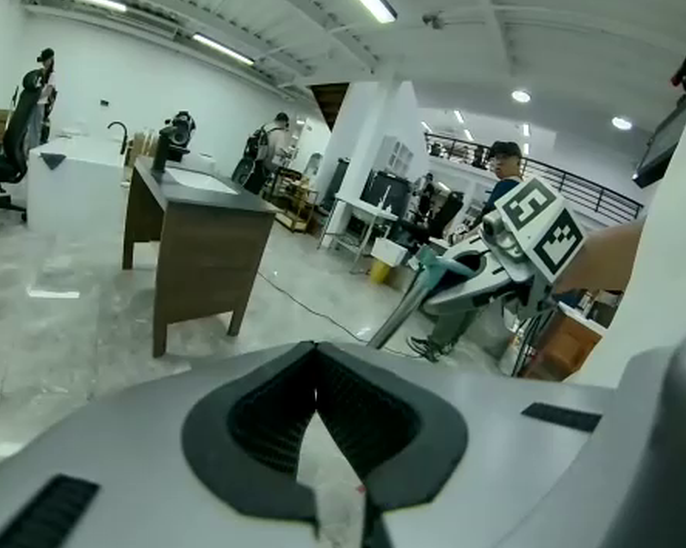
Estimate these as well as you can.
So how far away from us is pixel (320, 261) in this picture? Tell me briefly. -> That's 2.68m.
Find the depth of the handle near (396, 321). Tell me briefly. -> I'd estimate 0.29m.
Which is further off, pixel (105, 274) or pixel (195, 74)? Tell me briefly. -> Pixel (195, 74), it's more distant.
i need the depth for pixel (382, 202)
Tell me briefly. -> Looks like 2.81m.
